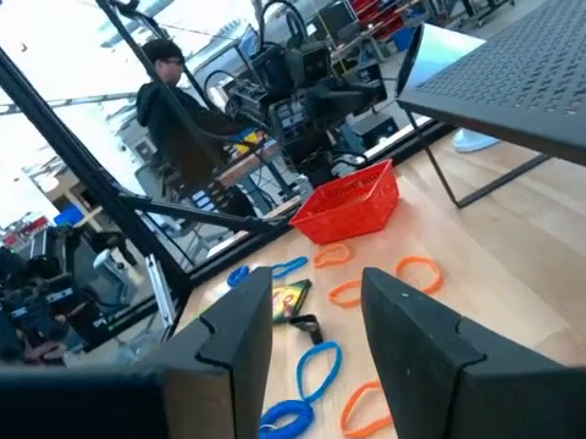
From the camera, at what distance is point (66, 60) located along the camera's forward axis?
3.92 meters

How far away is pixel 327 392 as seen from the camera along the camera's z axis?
0.36m

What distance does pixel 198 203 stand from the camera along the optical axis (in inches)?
85.60

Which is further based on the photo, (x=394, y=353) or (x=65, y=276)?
(x=65, y=276)

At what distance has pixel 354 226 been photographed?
570 mm

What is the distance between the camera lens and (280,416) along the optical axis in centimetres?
36.5

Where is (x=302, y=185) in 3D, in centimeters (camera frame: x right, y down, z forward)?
(1.8, -6.8, 80.8)

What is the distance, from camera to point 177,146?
6.909 feet

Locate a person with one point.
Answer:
[172, 117]

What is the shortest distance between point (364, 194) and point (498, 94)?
1.256 feet

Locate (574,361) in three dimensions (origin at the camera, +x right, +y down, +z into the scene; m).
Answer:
(0.180, 0.091, 0.256)

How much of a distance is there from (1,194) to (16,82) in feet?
14.55

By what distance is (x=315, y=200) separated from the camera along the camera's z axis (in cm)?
67.9

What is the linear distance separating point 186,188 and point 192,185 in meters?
0.04

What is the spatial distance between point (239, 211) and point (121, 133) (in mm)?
2692

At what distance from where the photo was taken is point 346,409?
0.33 m

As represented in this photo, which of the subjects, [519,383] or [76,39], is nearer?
[519,383]

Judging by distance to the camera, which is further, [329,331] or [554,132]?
[329,331]
